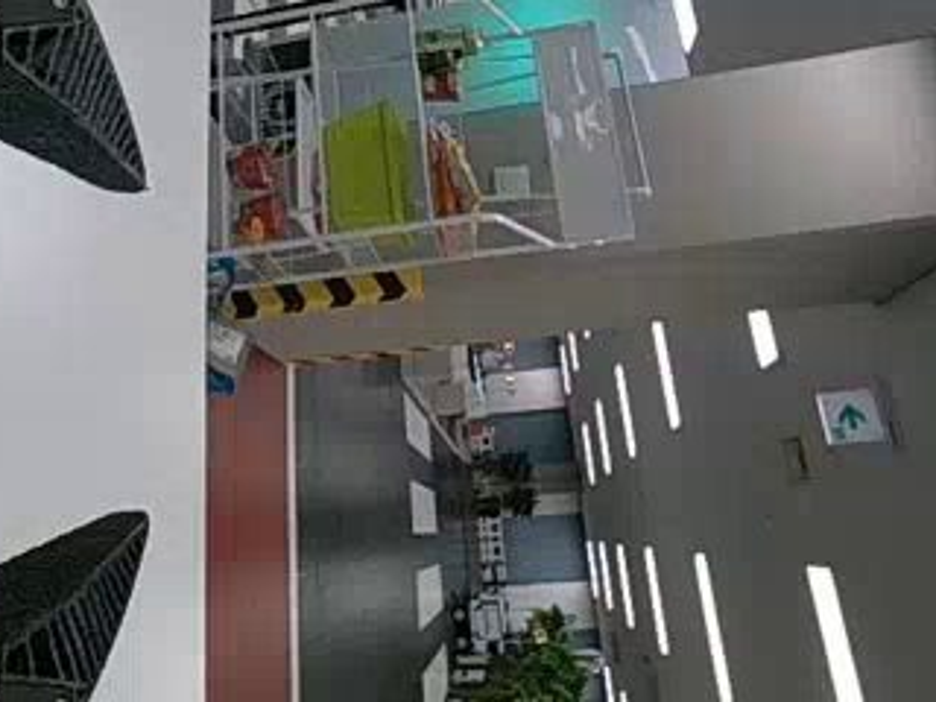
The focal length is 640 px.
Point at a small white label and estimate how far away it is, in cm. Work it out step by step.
Location: (852, 419)
Endpoints: (822, 420), (877, 414)
Size in pixels = sqrt((877 - 822)^2 + (420 - 414)^2) = 55 px
Physical size: about 22.3 cm
Distance from the camera = focal length * physical size / size in pixels = 640 * 22.3 / 55 = 259.5 cm
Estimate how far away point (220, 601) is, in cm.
243.7
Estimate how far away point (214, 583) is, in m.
2.428
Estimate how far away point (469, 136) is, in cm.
241.8
